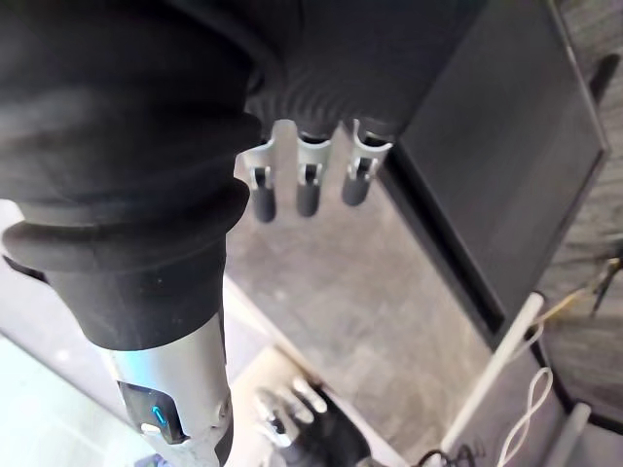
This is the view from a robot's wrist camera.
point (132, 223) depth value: 5 cm
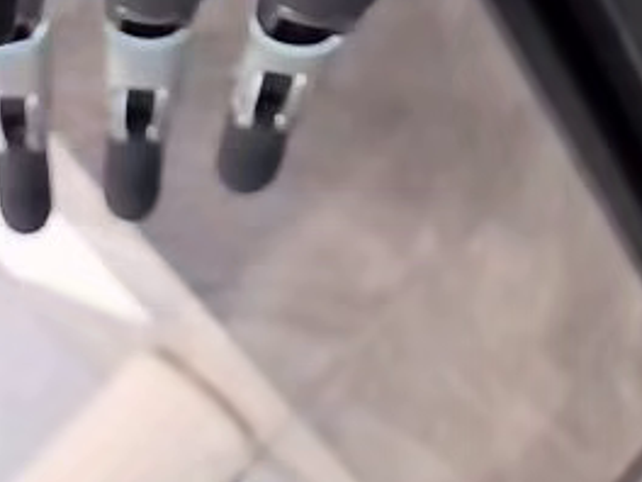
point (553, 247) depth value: 34 cm
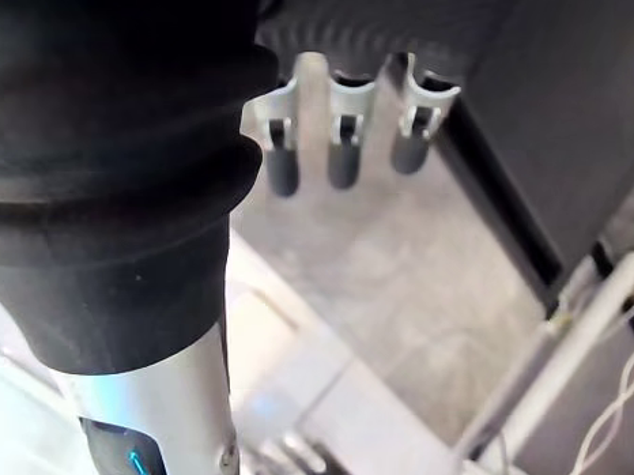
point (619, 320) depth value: 107 cm
